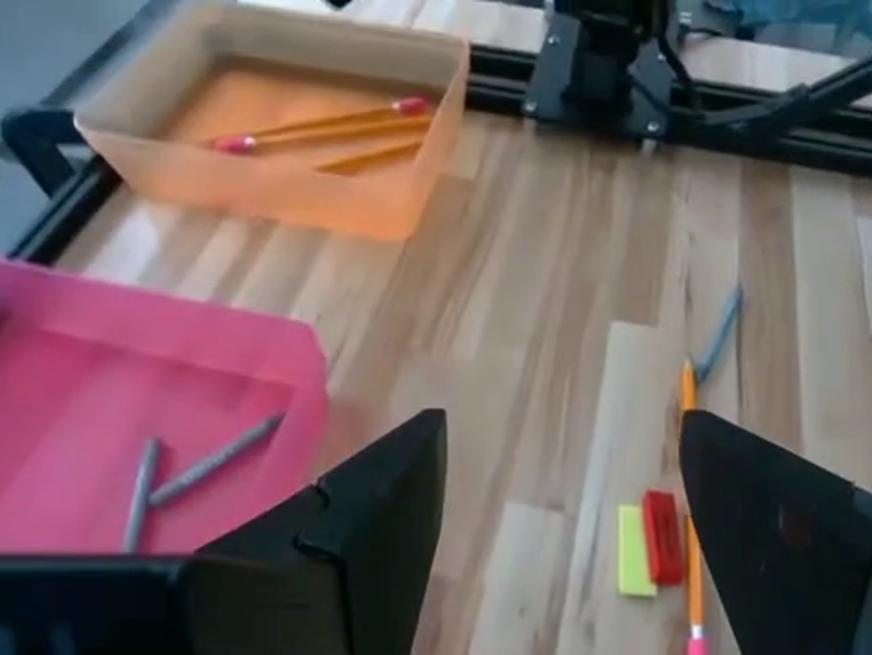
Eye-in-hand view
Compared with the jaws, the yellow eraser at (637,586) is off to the right.
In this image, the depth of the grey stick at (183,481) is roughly 34.7 cm.
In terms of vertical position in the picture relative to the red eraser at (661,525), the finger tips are further up.
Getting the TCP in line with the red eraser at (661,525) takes 6.8 cm right and 15.9 cm down.
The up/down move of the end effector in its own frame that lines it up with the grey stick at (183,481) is 14.3 cm down.
